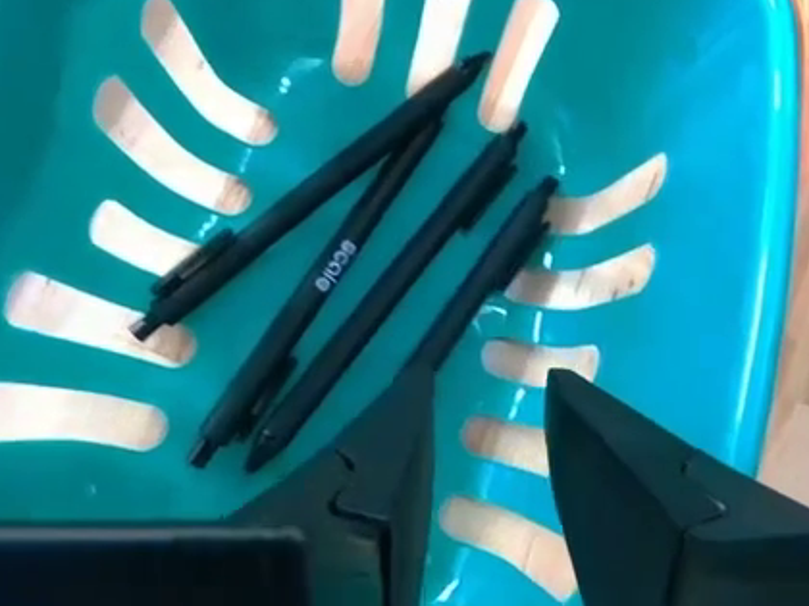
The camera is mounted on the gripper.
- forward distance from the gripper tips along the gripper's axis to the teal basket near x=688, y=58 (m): 0.064
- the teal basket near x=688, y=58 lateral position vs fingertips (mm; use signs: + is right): 49
